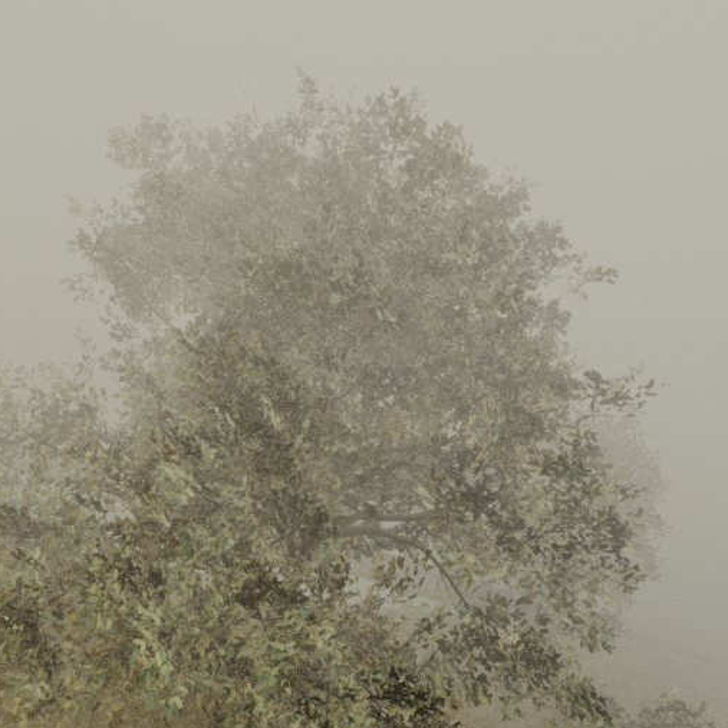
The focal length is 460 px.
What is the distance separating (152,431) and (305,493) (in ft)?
9.53

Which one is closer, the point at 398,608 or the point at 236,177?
the point at 236,177

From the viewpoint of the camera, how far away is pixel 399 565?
8.61 m

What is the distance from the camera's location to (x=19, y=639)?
7.49 metres

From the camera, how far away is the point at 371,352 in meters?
12.3

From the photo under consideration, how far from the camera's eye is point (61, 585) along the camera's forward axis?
845 cm

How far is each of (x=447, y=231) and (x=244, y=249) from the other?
4257 millimetres

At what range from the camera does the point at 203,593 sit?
338 inches

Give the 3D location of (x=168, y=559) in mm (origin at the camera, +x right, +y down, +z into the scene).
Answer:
(-3752, 3680, 8891)

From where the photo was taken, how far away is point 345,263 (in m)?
9.61

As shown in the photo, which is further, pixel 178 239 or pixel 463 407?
pixel 178 239

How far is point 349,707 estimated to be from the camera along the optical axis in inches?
273

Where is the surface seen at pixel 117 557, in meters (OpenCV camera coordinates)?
(-3.67, 2.83, 6.83)

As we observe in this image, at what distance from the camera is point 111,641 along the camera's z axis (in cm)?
956

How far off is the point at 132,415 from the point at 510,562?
9.96 meters

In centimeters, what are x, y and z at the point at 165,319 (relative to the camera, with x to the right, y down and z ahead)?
(-550, -129, 1235)

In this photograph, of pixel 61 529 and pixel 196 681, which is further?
pixel 196 681

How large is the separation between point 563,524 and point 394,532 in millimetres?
3888

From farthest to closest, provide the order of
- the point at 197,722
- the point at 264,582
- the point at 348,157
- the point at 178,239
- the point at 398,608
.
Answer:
the point at 398,608
the point at 178,239
the point at 197,722
the point at 348,157
the point at 264,582

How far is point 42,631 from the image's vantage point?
7539 mm

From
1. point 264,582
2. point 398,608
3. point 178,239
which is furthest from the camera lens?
point 398,608
